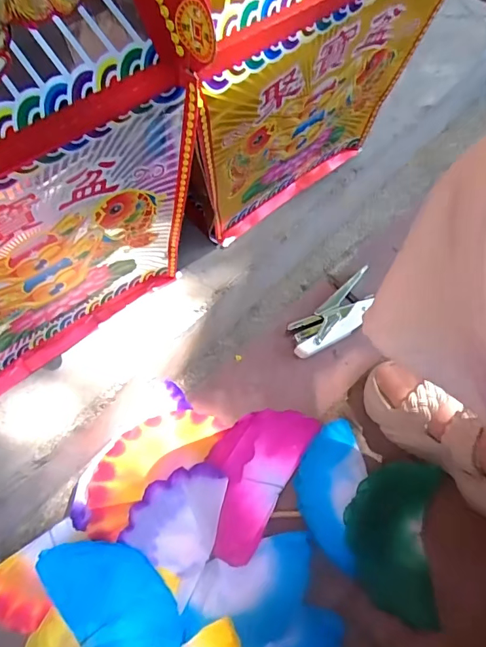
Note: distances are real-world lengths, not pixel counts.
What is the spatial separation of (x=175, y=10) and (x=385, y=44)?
0.261 meters

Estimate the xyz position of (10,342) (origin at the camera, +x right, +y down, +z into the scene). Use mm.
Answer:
(-220, 18, 427)

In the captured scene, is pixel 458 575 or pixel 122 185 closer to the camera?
pixel 122 185

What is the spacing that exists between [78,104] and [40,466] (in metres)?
0.333

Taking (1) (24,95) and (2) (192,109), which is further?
(2) (192,109)

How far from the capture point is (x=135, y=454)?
50.7cm

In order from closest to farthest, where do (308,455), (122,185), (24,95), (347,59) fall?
(24,95), (122,185), (347,59), (308,455)

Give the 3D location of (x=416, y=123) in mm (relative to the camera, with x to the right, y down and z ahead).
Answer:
(251, -289, 656)

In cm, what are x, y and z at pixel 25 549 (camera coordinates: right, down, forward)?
(-23.0, 23.9, 47.6)

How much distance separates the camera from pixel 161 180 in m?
0.371

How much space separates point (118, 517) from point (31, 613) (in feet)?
0.399

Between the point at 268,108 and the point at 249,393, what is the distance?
33.5 centimetres

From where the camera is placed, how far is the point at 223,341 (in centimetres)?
60.1

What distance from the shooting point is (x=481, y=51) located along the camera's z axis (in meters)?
0.731

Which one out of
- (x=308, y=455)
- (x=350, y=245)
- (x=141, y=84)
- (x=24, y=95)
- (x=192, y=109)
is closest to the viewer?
(x=24, y=95)

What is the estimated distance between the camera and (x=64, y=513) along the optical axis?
50.3 centimetres

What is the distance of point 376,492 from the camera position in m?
0.507

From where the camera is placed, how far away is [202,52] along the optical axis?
268 mm

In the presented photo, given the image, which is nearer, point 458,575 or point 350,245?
point 458,575

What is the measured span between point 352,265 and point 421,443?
0.272 m

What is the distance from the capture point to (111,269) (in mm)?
449

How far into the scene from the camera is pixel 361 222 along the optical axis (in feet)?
2.312

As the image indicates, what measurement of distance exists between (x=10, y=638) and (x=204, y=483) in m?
0.248
